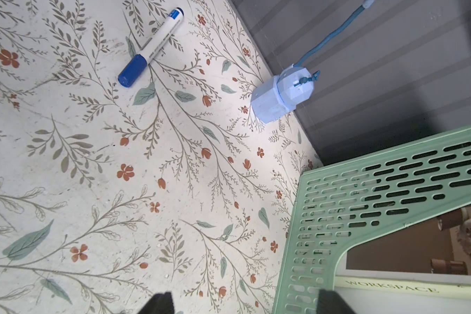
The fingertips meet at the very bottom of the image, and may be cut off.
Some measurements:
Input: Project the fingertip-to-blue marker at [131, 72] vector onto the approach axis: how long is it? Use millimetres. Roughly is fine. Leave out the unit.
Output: 214
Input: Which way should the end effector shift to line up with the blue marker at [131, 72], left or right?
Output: left
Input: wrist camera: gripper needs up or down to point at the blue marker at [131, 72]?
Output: up
